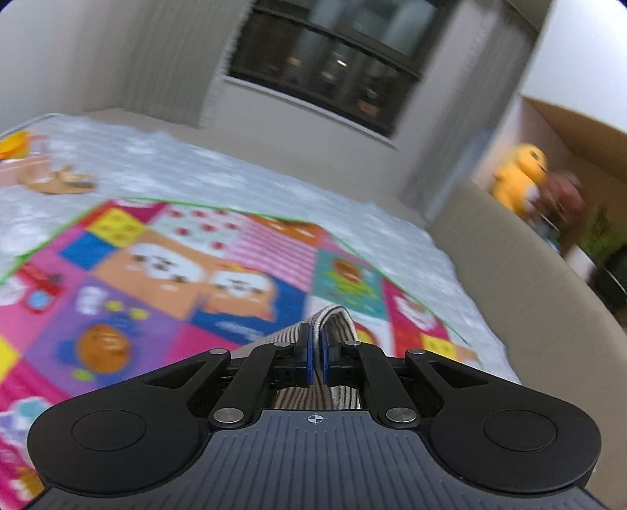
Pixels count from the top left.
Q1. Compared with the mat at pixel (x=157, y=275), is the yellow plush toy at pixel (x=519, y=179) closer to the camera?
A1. no

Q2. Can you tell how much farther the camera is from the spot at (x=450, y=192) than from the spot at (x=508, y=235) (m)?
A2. about 0.4 meters

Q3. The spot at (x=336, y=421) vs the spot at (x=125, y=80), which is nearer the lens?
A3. the spot at (x=336, y=421)

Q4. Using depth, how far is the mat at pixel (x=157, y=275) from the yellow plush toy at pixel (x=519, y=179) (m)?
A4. about 1.4 meters

